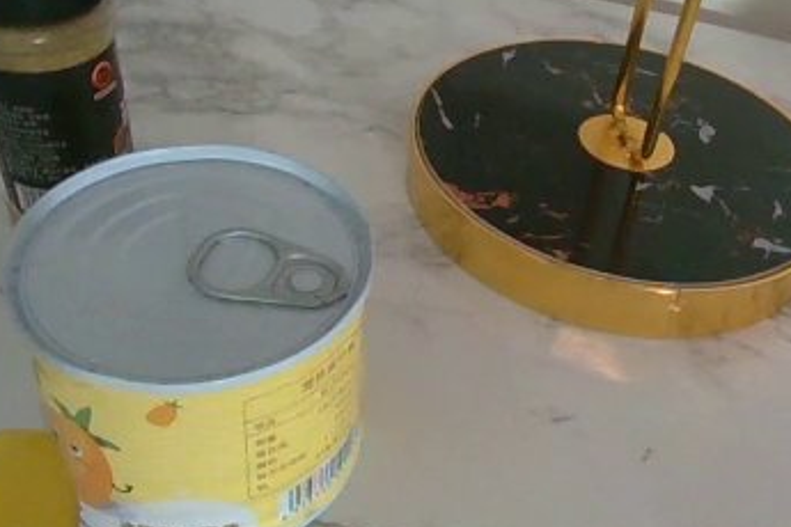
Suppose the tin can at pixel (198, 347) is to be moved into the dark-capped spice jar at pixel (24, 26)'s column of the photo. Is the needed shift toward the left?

Yes

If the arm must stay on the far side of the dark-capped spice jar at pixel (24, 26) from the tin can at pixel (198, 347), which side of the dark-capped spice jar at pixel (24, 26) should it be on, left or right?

Left

